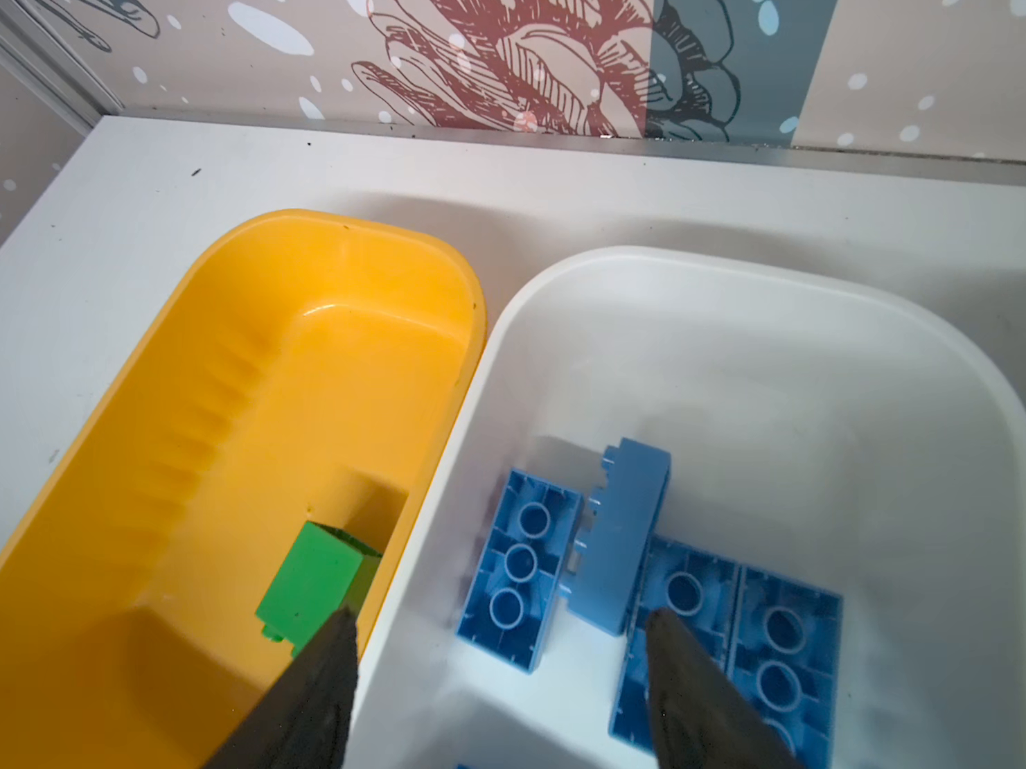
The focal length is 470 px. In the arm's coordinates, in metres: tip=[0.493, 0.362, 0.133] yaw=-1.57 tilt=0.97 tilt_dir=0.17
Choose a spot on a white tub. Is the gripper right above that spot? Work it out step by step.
White tub: at (775, 293)
Going straight down, the gripper lands at: (560, 627)
Error right in the image ~ 0.089 m
Error up in the image ~ 0.099 m
Image right, in the arm's axes = (cos(yaw), sin(yaw)) = (cos(-1.57), sin(-1.57)) = (0.001, -1.000)
Image up, in the arm's axes = (-sin(yaw), cos(yaw)) = (1.000, 0.001)
Move = error right * image right + error up * image up = 0.089 * (0.001, -1.000) + 0.099 * (1.000, 0.001) = (0.099, -0.089) m
Goal = tip + move = (0.493, 0.362) + (0.099, -0.089) = (0.592, 0.273) m
Length of the move = sqrt(0.099**2 + (-0.089)**2) = 0.133 m
Lined up (within 0.02 m)? 0.133 >= 0.02, so no
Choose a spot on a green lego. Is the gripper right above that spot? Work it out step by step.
Green lego: at (314, 587)
Going straight down, the gripper lands at: (560, 627)
Error right in the image ~ -0.095 m
Error up in the image ~ 0.014 m
Image right, in the arm's axes = (cos(yaw), sin(yaw)) = (cos(-1.57), sin(-1.57)) = (0.001, -1.000)
Image up, in the arm's axes = (-sin(yaw), cos(yaw)) = (1.000, 0.001)
Move = error right * image right + error up * image up = -0.095 * (0.001, -1.000) + 0.014 * (1.000, 0.001) = (0.014, 0.095) m
Goal = tip + move = (0.493, 0.362) + (0.014, 0.095) = (0.507, 0.457) m
Length of the move = sqrt(0.014**2 + 0.095**2) = 0.096 m
Lined up (within 0.02 m)? 0.096 >= 0.02, so no
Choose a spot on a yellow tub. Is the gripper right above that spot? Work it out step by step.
Yellow tub: at (242, 258)
Going straight down, the gripper lands at: (560, 627)
Error right in the image ~ -0.150 m
Error up in the image ~ 0.160 m
Image right, in the arm's axes = (cos(yaw), sin(yaw)) = (cos(-1.57), sin(-1.57)) = (0.001, -1.000)
Image up, in the arm's axes = (-sin(yaw), cos(yaw)) = (1.000, 0.001)
Move = error right * image right + error up * image up = -0.150 * (0.001, -1.000) + 0.160 * (1.000, 0.001) = (0.160, 0.150) m
Goal = tip + move = (0.493, 0.362) + (0.160, 0.150) = (0.653, 0.512) m
Length of the move = sqrt(0.160**2 + 0.150**2) = 0.219 m
Lined up (within 0.02 m)? 0.219 >= 0.02, so no
